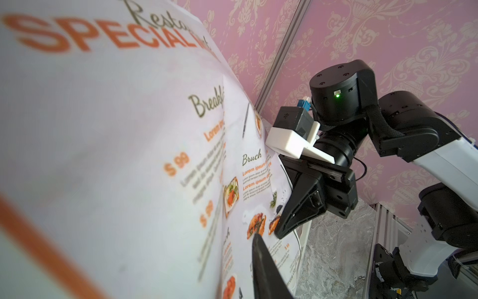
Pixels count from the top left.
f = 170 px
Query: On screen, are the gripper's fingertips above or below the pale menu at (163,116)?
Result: below
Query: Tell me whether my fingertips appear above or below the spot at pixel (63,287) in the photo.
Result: above
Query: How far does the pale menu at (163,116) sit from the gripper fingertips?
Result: 0.075m
